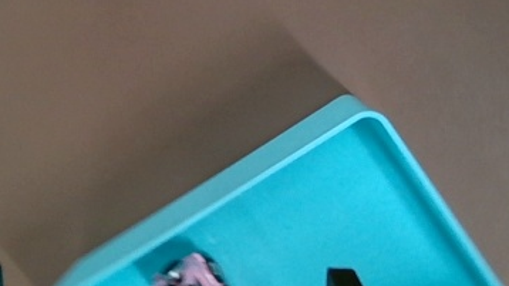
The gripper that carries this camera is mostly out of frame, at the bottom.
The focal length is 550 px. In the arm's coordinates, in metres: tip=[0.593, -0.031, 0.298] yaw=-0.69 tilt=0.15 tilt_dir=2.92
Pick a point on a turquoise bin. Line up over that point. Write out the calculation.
Turquoise bin: pixel (333, 194)
Spot straight below the gripper: (236, 84)
Gap right in the image: about 0.083 m
Gap up in the image: about -0.095 m
Image right, in the arm's axes = (cos(yaw), sin(yaw)) = (cos(-0.69), sin(-0.69)) = (0.771, -0.637)
Image up, in the arm's axes = (-sin(yaw), cos(yaw)) = (0.637, 0.771)
Move = gap right * image right + gap up * image up = 0.083 * (0.771, -0.637) + (-0.095) * (0.637, 0.771) = (0.003, -0.126) m
Target = tip + move = (0.593, -0.031) + (0.003, -0.126) = (0.596, -0.157) m
Distance to move = sqrt(0.003^2 + (-0.126)^2) = 0.126 m
Already lined up (within 0.02 m)? 0.126 >= 0.02, so no
